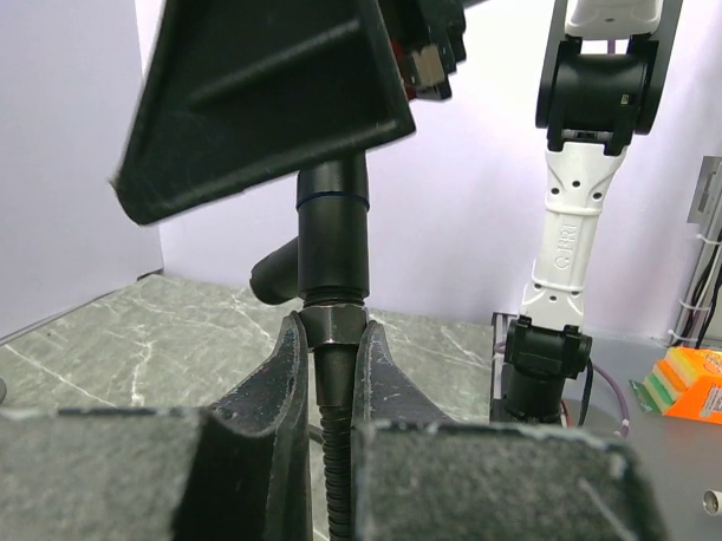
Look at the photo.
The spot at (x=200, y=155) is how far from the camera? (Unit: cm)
11.5 centimeters
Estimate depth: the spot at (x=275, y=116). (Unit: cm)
11.1 centimeters
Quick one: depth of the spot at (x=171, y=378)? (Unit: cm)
62.2 centimeters
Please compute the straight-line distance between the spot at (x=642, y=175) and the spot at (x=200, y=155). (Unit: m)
0.785 meters
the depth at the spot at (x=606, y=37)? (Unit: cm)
38.2 centimeters
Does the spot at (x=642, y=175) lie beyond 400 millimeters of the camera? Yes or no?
Yes
